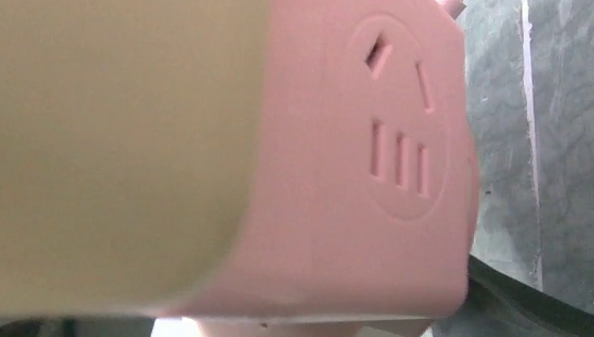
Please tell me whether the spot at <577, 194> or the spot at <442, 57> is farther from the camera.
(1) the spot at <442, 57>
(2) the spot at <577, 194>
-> 2
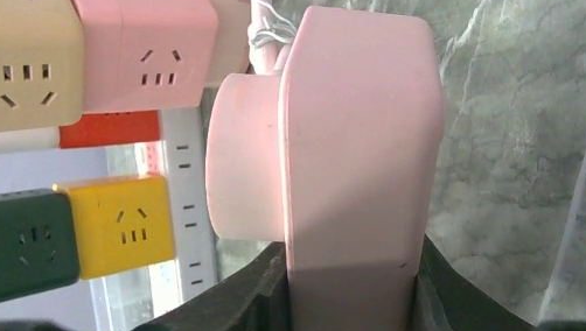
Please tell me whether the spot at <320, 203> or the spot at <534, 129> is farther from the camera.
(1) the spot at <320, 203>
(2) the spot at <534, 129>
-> 2
